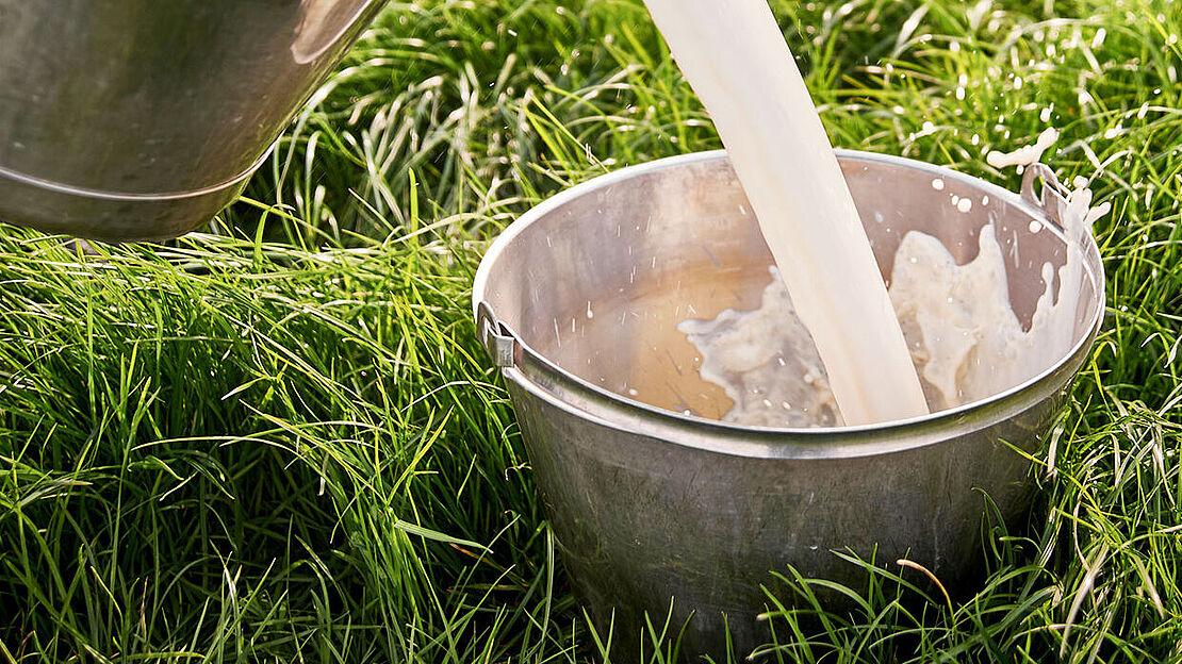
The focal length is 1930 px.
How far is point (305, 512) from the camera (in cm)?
111.0
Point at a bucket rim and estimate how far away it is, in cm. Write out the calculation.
Position in the image: (755, 432)
Opposite edges: (481, 338), (1082, 357)
Span in the image = √((1082 − 481)² + (357 − 338)²) = 601 px
True span ≈ 27.8 cm
Depth = focal length × true span ÷ span in the image = 1930 × 27.8 ÷ 601 = 89.3 cm
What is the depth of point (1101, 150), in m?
1.29
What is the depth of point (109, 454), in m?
1.09
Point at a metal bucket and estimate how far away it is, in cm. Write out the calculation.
Position in the image: (738, 478)
Opposite edges: (511, 393), (1060, 397)
Span in the image = √((1060 − 511)² + (397 − 393)²) = 549 px
True span ≈ 27.2 cm
Depth = focal length × true span ÷ span in the image = 1930 × 27.2 ÷ 549 = 95.6 cm
